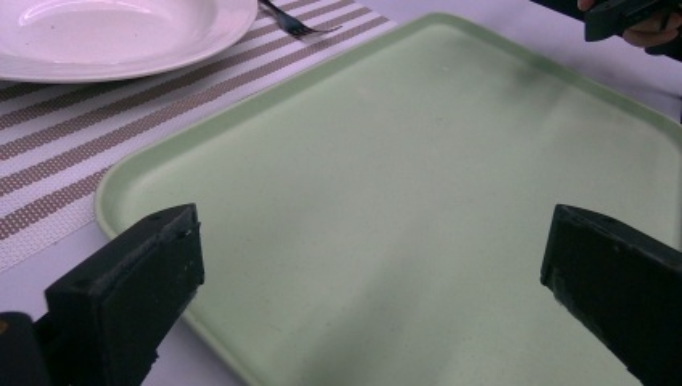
### Which is farther out, the plate @ x=113, y=36 or pixel x=214, y=143?
The plate @ x=113, y=36

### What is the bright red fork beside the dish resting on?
The fork is dark, not red; it rests on a striped placemat.

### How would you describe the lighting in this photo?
Soft and diffuse, with faint shadows

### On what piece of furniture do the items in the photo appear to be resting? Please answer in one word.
Table

